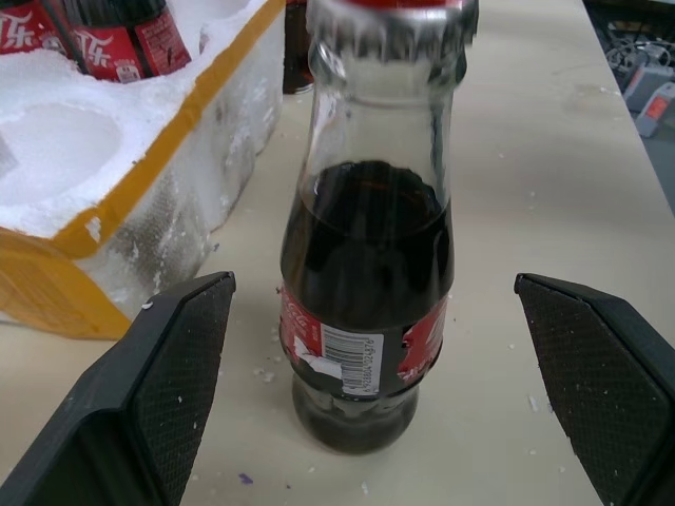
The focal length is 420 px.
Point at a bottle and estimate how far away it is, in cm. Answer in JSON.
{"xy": [369, 269], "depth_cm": 11.2}
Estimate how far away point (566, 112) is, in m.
0.379
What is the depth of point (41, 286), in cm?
17.2
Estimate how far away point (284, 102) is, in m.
0.374
